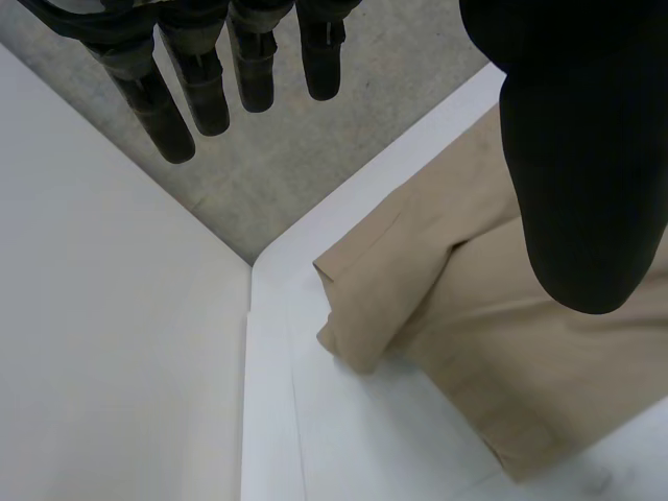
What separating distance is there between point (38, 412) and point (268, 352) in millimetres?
247

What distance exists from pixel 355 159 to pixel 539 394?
52.6 cm

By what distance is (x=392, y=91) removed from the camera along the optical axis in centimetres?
65.4

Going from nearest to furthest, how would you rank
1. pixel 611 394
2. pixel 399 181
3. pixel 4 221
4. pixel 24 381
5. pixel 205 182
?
1. pixel 611 394
2. pixel 24 381
3. pixel 4 221
4. pixel 399 181
5. pixel 205 182

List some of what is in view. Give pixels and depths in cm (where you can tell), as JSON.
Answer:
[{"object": "shorts", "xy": [491, 334]}, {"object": "white wall", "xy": [103, 312], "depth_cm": 37.6}]

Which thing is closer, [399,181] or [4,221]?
[4,221]

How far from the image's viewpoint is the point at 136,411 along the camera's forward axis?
0.333 meters

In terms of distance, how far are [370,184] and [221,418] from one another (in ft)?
1.264

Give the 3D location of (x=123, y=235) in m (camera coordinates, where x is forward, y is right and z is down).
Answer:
(0.479, -0.248, -0.022)

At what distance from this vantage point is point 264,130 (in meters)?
0.651

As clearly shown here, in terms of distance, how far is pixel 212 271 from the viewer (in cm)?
60.4

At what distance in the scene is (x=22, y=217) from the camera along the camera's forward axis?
0.369 m

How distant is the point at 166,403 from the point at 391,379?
0.202 meters

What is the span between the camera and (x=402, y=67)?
25.18 inches

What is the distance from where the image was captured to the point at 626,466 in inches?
7.80

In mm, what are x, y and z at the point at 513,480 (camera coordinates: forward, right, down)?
(226, 99, 126)

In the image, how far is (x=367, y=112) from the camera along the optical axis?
2.176 ft

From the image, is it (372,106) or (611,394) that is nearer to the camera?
(611,394)
